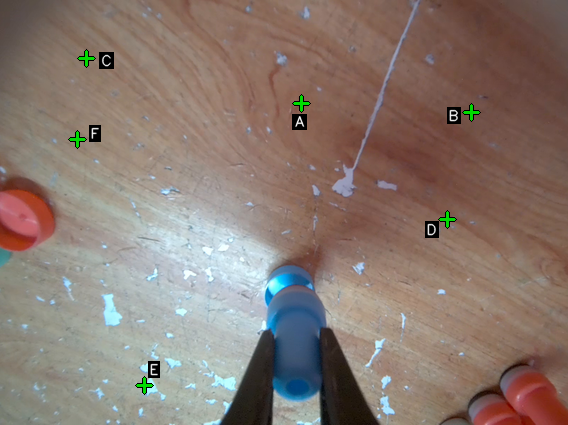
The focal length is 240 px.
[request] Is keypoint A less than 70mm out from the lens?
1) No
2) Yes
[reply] 1
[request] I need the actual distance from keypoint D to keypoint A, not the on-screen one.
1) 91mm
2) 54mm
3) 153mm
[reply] 1
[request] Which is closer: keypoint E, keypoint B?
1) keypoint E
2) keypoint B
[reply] 2
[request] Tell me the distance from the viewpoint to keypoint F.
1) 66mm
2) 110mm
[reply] 2
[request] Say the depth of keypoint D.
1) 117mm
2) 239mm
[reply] 1
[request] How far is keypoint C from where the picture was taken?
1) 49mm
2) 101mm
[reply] 2
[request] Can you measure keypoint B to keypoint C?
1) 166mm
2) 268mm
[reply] 1
